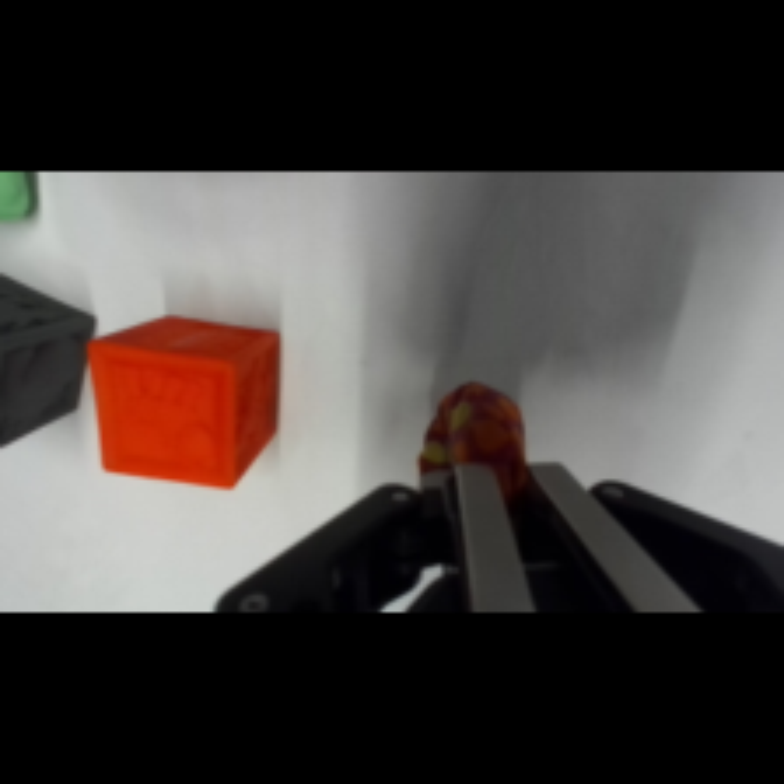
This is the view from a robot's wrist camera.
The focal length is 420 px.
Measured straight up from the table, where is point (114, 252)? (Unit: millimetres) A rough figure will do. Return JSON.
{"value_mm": 0}

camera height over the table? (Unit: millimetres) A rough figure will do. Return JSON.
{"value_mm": 191}

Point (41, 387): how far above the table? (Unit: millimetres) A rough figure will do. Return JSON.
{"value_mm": 23}

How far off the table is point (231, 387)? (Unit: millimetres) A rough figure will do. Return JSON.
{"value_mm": 48}

